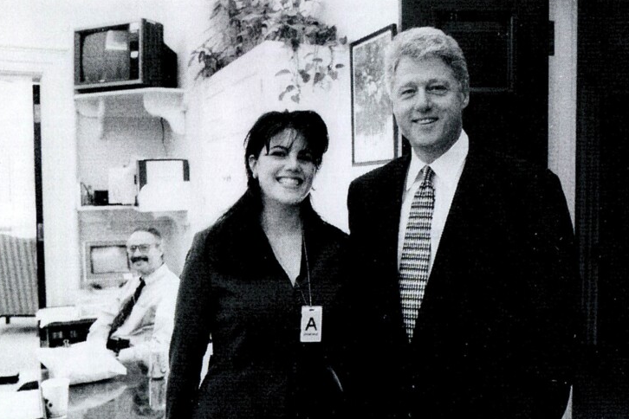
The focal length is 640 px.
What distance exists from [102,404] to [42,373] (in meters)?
0.50

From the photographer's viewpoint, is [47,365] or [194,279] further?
[47,365]

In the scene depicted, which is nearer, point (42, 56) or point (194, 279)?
point (194, 279)

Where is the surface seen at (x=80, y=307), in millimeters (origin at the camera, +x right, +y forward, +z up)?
(-1336, 3660, -561)

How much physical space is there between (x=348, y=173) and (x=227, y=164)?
0.74 m

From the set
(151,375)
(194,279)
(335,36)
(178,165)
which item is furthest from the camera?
(178,165)

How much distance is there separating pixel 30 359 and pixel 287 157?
417 centimetres

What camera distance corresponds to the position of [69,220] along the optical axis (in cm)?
411

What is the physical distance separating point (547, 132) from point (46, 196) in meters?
3.14

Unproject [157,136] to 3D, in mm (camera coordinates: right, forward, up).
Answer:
(-1089, 4445, 507)

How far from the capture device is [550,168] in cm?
236

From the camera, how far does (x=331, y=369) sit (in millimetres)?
1541

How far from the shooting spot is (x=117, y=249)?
4.22 m

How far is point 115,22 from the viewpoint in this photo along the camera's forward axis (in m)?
3.81

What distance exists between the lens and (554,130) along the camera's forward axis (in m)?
2.36

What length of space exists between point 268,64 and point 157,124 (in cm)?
187

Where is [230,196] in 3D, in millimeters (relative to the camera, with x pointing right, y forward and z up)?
(-430, 3298, 69)

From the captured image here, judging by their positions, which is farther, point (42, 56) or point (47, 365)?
point (42, 56)

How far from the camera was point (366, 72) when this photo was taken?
2.64 meters

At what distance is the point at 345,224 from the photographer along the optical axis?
9.62ft

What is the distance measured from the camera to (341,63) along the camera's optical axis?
291cm

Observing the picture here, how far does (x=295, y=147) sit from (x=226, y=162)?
1797 millimetres

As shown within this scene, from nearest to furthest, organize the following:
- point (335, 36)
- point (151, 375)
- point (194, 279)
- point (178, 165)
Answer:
point (194, 279)
point (151, 375)
point (335, 36)
point (178, 165)
